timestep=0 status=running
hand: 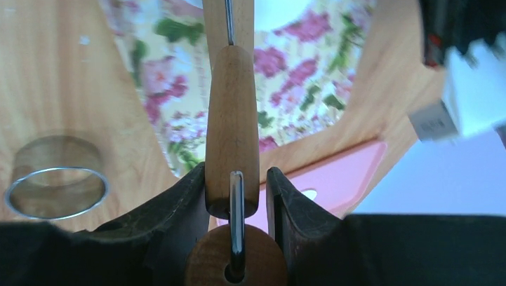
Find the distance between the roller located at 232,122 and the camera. 13.8 centimeters
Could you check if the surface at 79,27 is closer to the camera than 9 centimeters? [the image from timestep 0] no
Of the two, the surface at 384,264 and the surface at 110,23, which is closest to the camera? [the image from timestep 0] the surface at 384,264
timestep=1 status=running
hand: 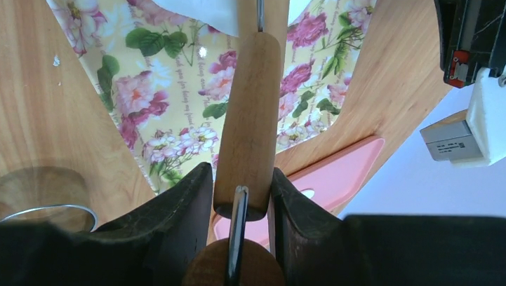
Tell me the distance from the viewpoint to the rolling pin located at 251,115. 14.0 centimeters
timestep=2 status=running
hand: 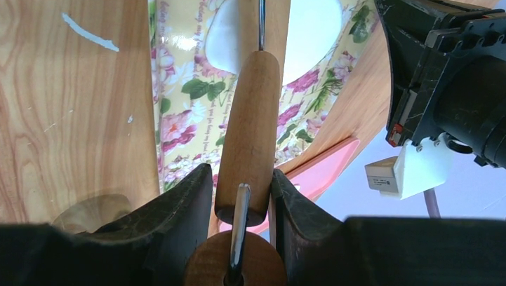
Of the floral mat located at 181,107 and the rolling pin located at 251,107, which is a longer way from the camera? the floral mat
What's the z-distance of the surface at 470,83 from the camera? 18.9 centimeters
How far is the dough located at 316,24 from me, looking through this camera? 23.0 centimeters
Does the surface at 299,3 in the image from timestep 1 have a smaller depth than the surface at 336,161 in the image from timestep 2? yes
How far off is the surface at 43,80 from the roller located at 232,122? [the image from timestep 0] 15.7 centimeters
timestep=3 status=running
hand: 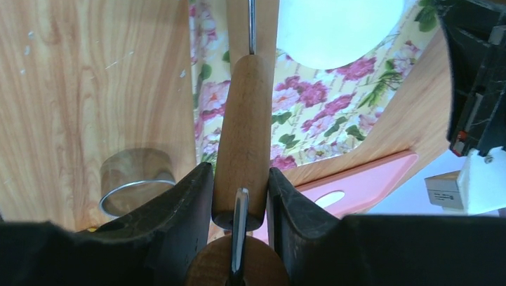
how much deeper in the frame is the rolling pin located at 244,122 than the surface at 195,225 4.5 centimeters
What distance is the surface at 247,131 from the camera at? 14.5 centimeters
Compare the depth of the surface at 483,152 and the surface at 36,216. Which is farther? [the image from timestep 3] the surface at 36,216
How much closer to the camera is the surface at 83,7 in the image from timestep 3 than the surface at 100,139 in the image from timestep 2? 4.8 centimeters
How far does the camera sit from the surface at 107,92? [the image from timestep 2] 18.2 centimeters
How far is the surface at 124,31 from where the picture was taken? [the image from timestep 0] 20.4 centimeters
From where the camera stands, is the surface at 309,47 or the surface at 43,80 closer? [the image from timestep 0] the surface at 43,80
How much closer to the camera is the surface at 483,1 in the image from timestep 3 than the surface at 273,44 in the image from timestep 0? 7.1 centimeters
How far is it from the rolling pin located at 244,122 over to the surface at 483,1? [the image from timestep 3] 18.0 centimeters
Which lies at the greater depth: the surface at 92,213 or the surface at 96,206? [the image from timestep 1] the surface at 96,206
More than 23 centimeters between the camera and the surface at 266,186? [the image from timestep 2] no
